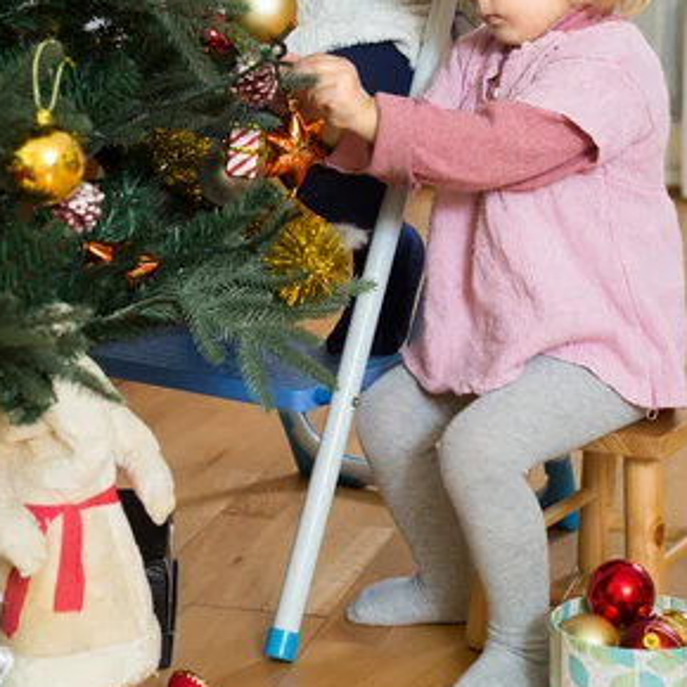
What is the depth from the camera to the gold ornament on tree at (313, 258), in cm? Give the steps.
Edge pixels: (340, 233), (279, 295)
Actual size across the view ≈ 8.6 cm
Size in the image = √((340 − 279)² + (295 − 233)²) = 87 px
Focal length ≈ 3300 px
Distance = focal length × actual size ÷ size in the image = 3300 × 8.6 ÷ 87 = 326.2 cm
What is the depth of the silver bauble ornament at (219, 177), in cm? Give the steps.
Edge pixels: (202, 160), (239, 200)
Actual size across the view ≈ 5.2 cm
Size in the image = √((239 − 202)² + (200 − 160)²) = 54 px
Distance = focal length × actual size ÷ size in the image = 3300 × 5.2 ÷ 54 = 317.8 cm
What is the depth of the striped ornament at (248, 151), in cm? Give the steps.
Edge pixels: (245, 127), (245, 180)
Actual size across the view ≈ 5.1 cm
Size in the image = 180 − 127 = 53 px
Distance = focal length × actual size ÷ size in the image = 3300 × 5.1 ÷ 53 = 317.5 cm
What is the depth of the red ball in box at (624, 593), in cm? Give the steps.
Edge pixels: (584, 595), (655, 595)
Actual size across the view ≈ 6.7 cm
Size in the image = 655 − 584 = 71 px
Distance = focal length × actual size ÷ size in the image = 3300 × 6.7 ÷ 71 = 311.4 cm
